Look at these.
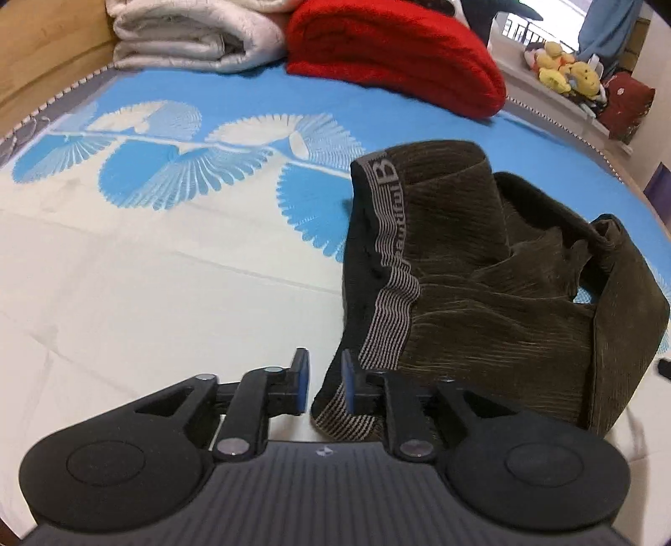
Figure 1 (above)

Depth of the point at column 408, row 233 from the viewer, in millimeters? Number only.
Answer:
323
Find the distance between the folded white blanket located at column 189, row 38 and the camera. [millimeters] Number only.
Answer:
590
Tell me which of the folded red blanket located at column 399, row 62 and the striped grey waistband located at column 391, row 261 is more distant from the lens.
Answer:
folded red blanket
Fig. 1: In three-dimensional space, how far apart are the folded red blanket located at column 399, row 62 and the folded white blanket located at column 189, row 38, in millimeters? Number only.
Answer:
564
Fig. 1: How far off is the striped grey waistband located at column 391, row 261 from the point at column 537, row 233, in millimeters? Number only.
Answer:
278
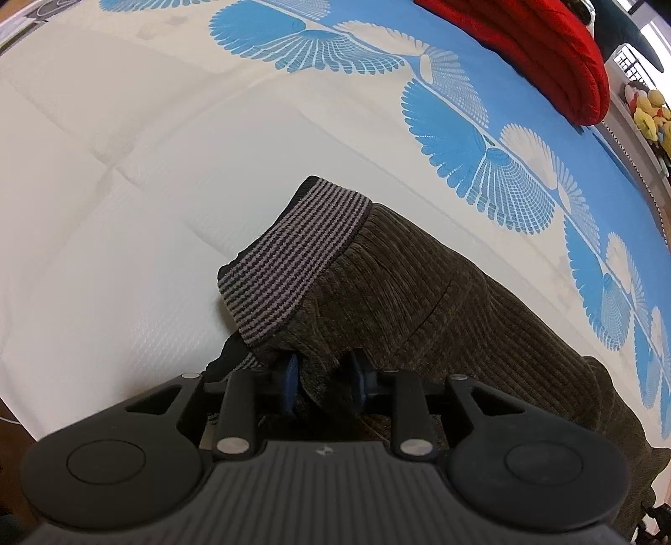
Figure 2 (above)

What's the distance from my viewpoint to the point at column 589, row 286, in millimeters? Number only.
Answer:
352
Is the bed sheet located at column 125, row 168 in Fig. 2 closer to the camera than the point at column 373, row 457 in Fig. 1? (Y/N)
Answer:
N.
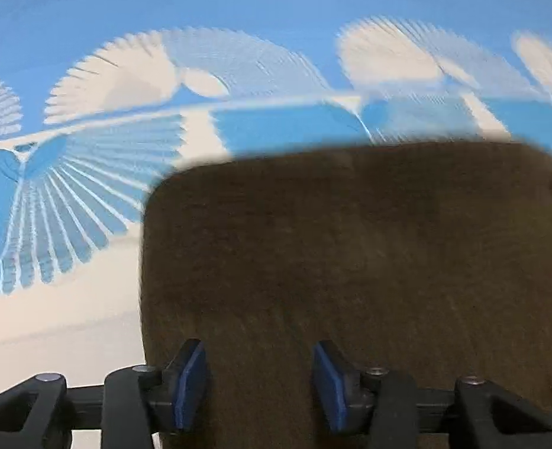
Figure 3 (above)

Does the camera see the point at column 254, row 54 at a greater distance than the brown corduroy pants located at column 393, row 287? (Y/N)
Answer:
Y.
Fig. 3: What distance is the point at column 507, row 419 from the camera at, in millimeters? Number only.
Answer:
78
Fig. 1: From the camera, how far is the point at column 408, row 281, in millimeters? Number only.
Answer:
290
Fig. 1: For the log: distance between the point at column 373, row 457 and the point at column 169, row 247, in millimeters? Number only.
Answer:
309
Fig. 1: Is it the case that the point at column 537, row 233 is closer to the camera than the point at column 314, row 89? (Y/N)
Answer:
Y.
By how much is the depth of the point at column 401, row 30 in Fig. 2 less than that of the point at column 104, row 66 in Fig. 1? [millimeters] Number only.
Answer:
221
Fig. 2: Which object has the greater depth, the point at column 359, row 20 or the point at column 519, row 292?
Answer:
point at column 359, row 20
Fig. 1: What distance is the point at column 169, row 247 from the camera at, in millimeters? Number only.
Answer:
302
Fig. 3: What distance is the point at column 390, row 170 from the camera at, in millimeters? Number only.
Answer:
253
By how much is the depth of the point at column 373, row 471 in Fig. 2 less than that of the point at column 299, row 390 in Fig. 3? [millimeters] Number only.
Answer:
124
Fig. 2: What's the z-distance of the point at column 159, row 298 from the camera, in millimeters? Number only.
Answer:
185
